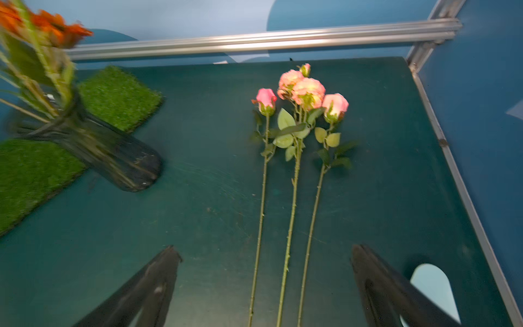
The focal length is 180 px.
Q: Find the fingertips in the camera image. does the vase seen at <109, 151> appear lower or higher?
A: higher
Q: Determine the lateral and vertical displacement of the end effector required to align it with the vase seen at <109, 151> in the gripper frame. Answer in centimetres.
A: left by 28.1 cm / down by 5.4 cm
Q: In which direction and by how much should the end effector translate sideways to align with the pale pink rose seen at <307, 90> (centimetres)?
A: right by 10.2 cm
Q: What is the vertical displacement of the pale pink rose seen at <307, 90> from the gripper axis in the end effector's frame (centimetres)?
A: up by 3.0 cm
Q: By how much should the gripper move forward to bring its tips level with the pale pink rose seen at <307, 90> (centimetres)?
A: approximately 36.9 cm
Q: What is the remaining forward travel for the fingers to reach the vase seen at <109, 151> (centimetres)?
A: approximately 24.1 cm
